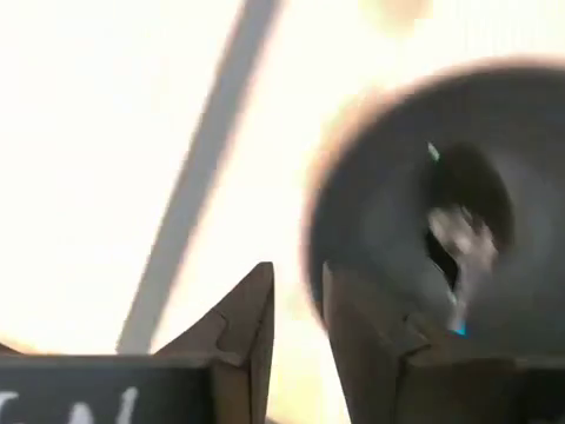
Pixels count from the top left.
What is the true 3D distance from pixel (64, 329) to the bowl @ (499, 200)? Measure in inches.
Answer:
about 11.9 in
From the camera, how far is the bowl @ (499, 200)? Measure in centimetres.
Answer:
about 19.4 cm
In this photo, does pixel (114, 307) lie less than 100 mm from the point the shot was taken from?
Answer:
nope
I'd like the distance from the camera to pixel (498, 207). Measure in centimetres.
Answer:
about 19.5 cm
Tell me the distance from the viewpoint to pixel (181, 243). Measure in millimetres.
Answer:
about 252 mm
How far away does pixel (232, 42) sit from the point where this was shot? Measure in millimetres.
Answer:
about 221 mm
